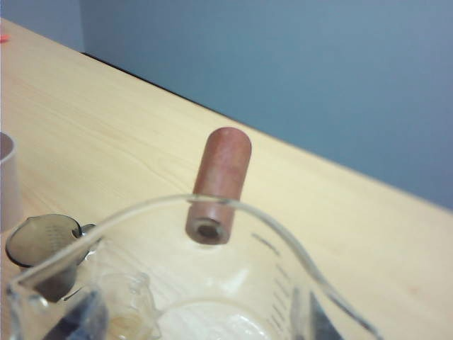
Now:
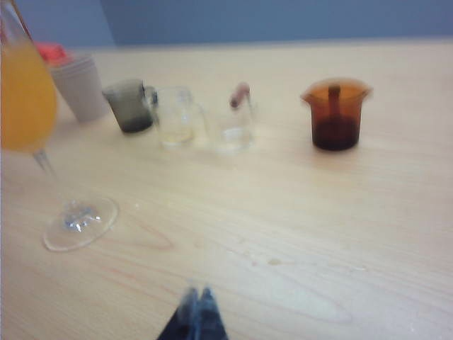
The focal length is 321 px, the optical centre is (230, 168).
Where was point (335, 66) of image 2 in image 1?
[340, 229]
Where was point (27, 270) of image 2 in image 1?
out of view
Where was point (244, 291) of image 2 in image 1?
out of view
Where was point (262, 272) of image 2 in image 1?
out of view
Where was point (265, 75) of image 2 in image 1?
[254, 212]
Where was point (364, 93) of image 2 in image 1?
out of view
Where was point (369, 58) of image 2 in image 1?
[378, 228]
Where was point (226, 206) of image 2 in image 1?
out of view
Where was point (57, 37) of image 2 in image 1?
out of view
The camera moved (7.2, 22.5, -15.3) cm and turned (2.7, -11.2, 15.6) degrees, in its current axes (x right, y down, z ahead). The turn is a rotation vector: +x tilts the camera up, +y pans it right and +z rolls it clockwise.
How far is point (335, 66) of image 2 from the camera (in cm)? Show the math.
Match in image 1: (340, 229)
Lens distortion: small
Corrected for the turn = (340, 229) rotated by (-2.7, 11.2, -15.6) degrees = (433, 207)
Parallax in y = 207 - 66 = 141 px
Pixels from centre = 207 - 168 = 39 px
Depth = (focal length × move down - pixels from centre × move ahead) / parallax = (321 × 22.5 - 39 × (-15.3)) / 141 = (7222.5 - (-596.7)) / 141 = 7819.2 / 141 = 55.5 cm
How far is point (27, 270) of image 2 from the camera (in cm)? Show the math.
Match in image 1: out of view, so can't triangulate
Depth by eye ≈ 28.5 cm
